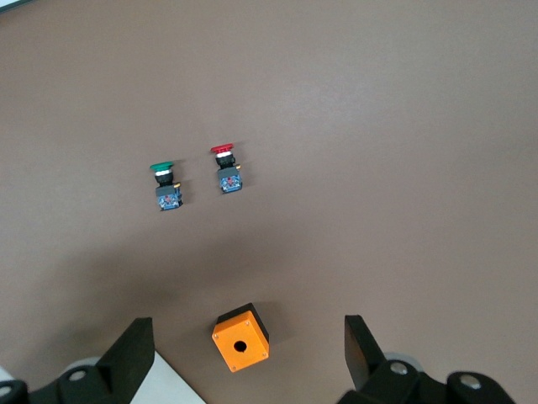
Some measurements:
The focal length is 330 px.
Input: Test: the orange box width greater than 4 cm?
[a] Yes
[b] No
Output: [a]
